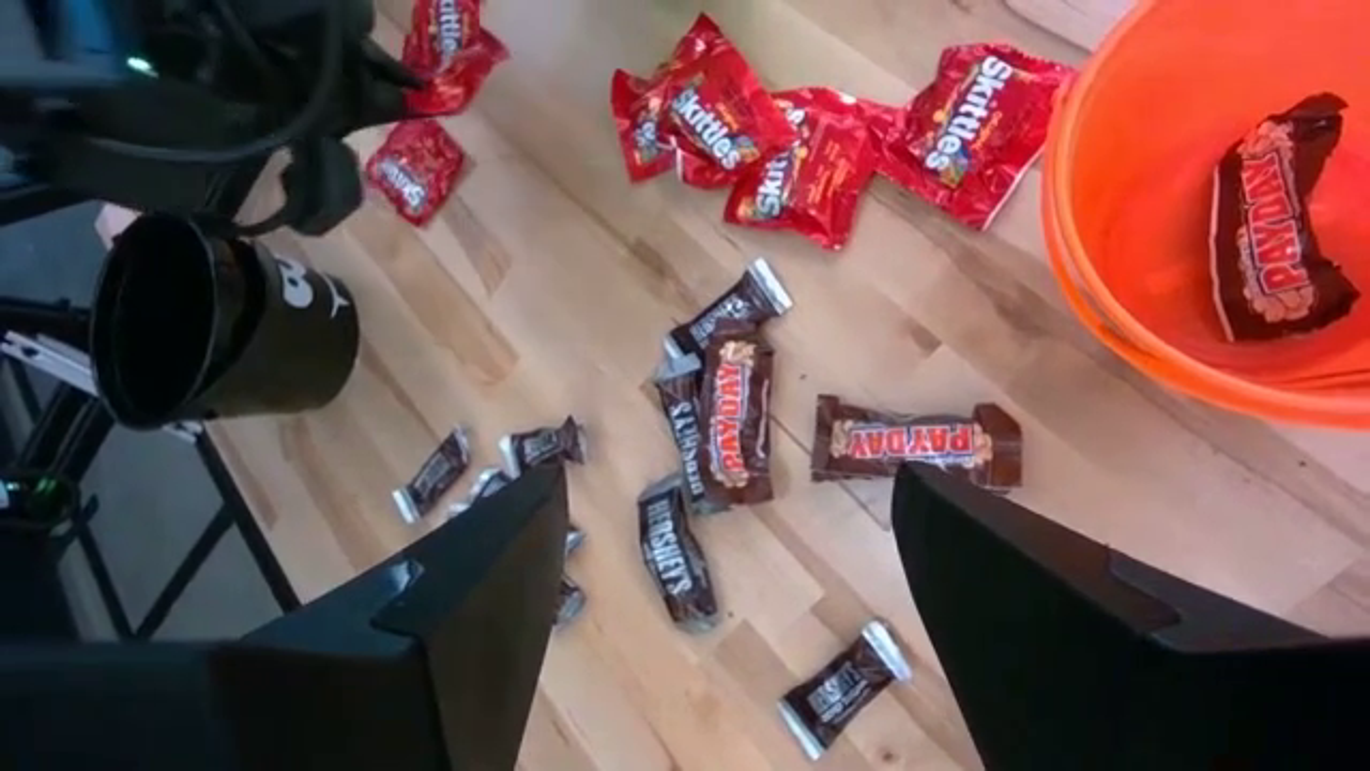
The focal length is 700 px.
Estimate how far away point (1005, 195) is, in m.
0.33
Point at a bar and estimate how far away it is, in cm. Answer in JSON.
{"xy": [1268, 217], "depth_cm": 26.1}
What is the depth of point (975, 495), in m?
0.09
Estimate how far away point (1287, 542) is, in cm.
27.3
